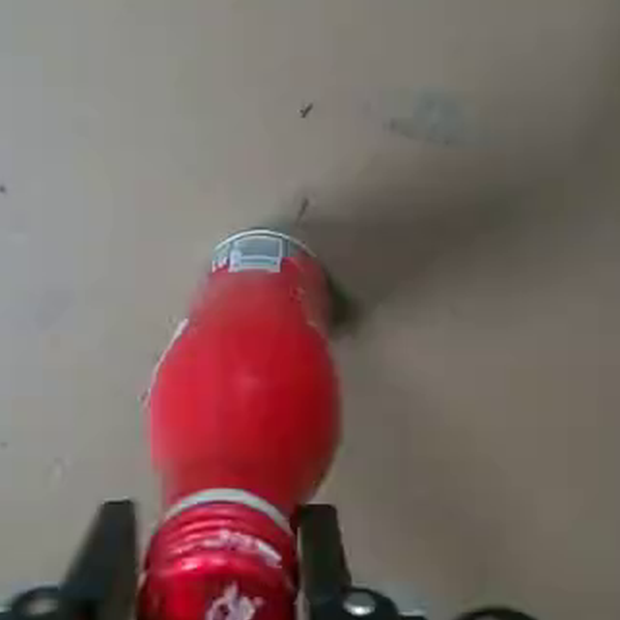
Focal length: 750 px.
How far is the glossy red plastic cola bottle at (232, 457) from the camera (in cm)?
17.0
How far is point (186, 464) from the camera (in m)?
0.152
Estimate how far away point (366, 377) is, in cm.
30.9
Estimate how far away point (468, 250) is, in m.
0.293
